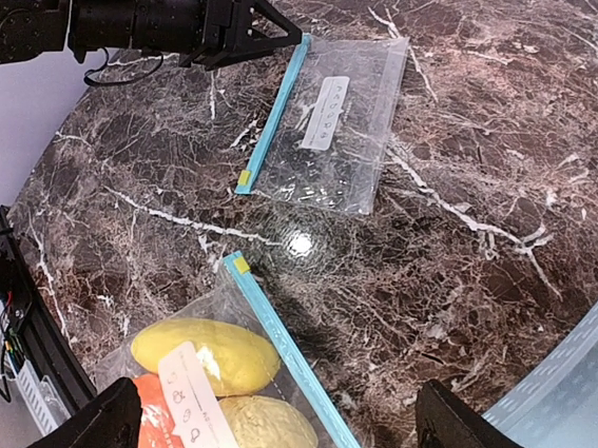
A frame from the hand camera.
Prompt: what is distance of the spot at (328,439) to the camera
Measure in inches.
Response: 9.1 in.

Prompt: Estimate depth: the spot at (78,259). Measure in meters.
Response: 0.395 m.

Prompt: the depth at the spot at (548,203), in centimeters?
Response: 23.5 cm.

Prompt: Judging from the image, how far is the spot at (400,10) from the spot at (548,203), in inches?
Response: 10.7 in.

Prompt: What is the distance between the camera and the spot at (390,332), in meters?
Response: 0.247 m.

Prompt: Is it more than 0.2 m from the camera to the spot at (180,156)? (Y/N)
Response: Y.

